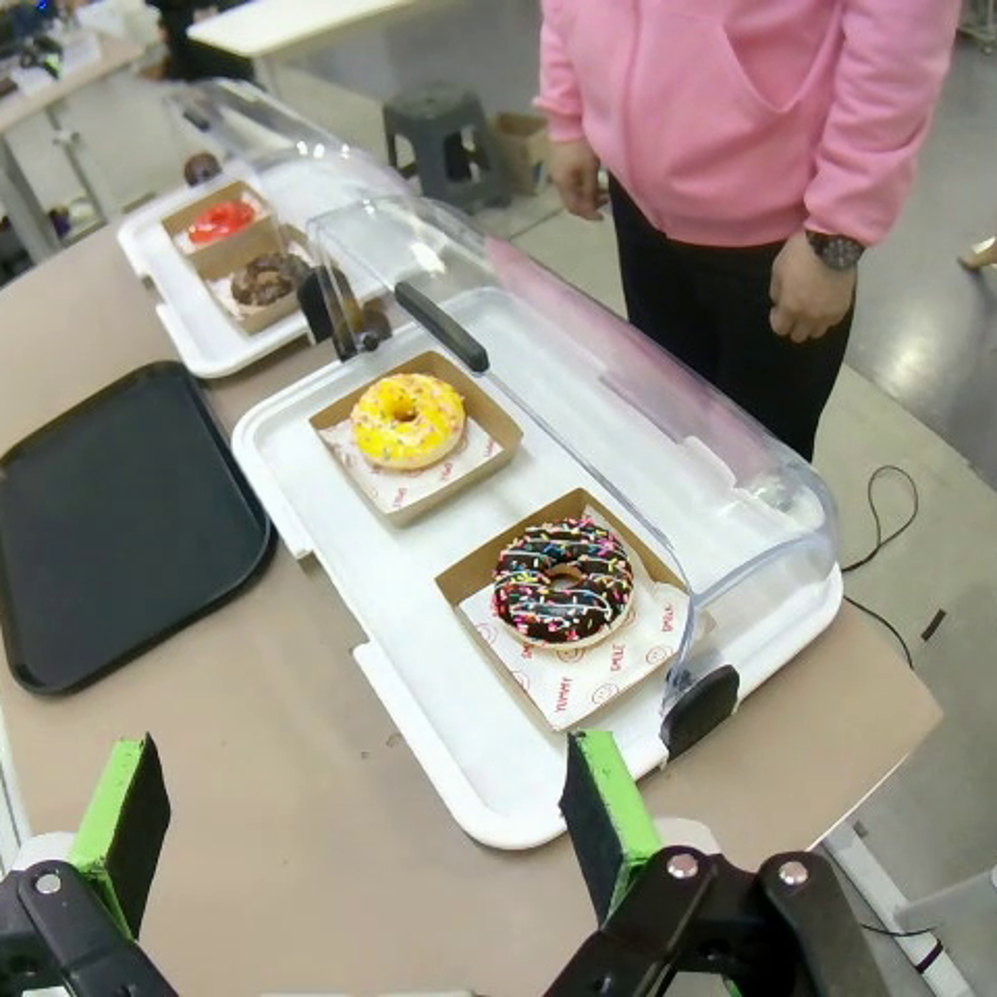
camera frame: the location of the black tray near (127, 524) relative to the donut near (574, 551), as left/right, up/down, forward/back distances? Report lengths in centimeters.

37.1 cm to the left, then 1.5 cm up, then 17.2 cm forward

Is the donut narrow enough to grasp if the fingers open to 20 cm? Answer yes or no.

yes

